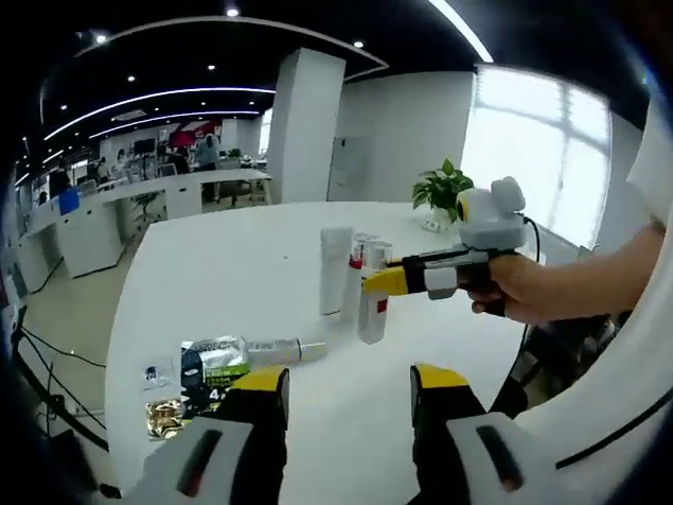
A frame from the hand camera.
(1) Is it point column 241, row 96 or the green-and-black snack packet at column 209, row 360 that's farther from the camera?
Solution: point column 241, row 96
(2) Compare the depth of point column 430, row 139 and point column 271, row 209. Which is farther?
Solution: point column 430, row 139
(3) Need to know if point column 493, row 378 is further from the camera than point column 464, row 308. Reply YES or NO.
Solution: NO
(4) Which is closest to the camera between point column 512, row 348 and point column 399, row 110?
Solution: point column 512, row 348
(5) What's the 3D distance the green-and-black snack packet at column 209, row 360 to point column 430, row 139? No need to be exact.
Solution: approx. 291 centimeters
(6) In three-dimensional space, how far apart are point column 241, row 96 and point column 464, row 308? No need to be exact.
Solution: approx. 639 centimeters
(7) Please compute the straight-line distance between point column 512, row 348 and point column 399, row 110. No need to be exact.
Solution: approx. 316 centimeters
